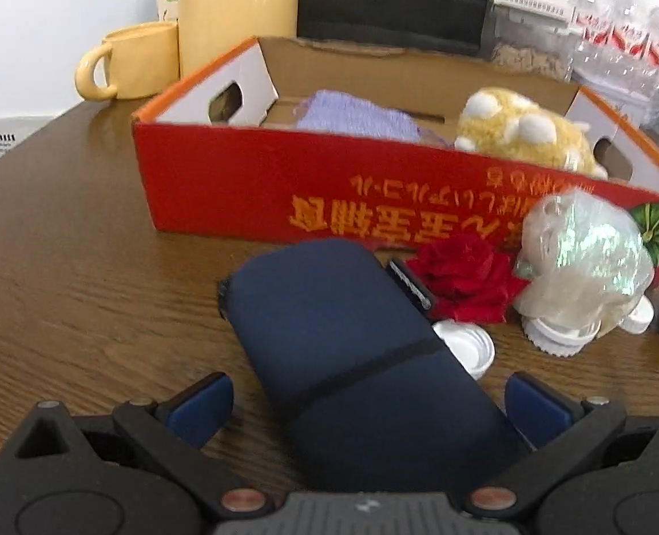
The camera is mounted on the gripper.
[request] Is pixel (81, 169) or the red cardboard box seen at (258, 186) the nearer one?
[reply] red cardboard box seen at (258, 186)
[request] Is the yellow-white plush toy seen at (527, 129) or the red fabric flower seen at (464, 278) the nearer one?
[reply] red fabric flower
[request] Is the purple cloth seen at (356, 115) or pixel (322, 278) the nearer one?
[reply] pixel (322, 278)
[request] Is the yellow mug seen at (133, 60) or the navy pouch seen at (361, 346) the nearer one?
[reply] navy pouch
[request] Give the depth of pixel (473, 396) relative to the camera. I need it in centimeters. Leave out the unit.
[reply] 12.7
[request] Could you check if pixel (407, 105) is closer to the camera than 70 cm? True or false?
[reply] True
